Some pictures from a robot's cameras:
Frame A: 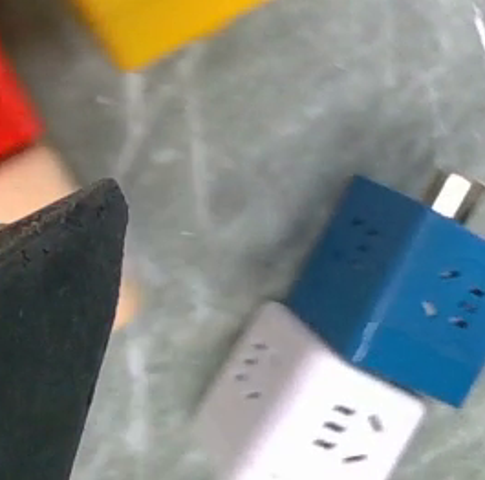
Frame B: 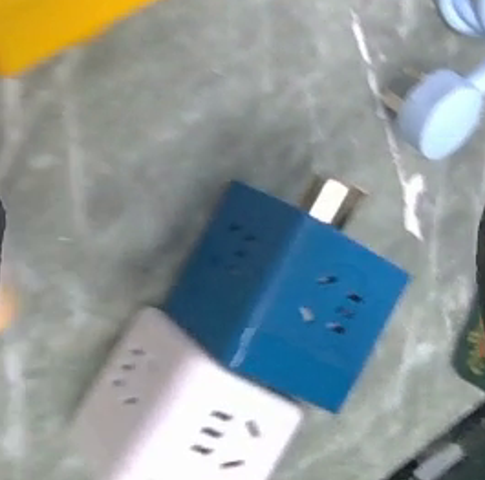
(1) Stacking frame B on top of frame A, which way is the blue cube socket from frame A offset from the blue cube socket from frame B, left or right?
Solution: right
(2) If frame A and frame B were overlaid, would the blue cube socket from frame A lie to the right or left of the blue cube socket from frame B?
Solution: right
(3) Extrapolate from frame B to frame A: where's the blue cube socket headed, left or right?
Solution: right
